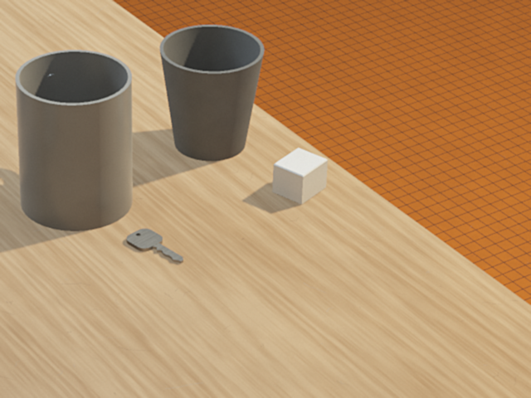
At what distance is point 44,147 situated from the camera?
144.5 cm

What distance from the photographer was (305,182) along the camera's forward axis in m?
1.516

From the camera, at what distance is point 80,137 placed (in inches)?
56.51

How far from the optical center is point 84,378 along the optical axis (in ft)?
4.333

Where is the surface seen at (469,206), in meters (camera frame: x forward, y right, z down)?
(3.303, 0.359, 0.014)

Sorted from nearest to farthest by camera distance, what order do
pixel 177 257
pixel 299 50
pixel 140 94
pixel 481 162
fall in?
pixel 177 257 → pixel 140 94 → pixel 481 162 → pixel 299 50

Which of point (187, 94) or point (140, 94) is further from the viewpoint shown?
point (140, 94)

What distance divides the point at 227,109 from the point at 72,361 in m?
0.302

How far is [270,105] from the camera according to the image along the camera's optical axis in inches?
141.25

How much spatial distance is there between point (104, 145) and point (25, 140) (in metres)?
0.064

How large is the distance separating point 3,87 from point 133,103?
0.393 feet

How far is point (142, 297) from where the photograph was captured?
1.407 m

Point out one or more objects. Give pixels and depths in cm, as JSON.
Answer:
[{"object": "mug", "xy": [75, 139], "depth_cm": 143.6}, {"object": "key", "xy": [151, 242], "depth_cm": 146.5}]

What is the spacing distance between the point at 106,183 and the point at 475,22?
2540 millimetres

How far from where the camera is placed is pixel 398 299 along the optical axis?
1.416 metres

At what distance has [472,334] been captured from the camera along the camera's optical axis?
138.1 centimetres

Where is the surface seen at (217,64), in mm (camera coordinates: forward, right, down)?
(1603, -41, -116)

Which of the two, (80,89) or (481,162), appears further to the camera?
(481,162)
